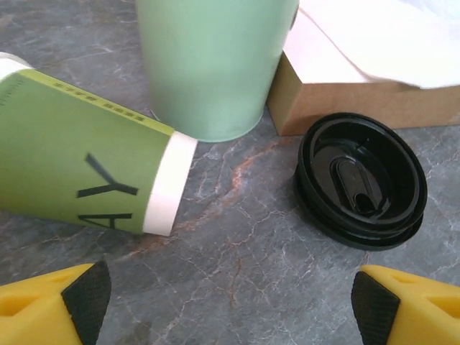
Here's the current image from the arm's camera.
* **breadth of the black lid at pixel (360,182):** 0.088 m
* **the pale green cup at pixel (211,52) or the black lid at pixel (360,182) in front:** the pale green cup
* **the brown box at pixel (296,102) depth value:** 0.217 m
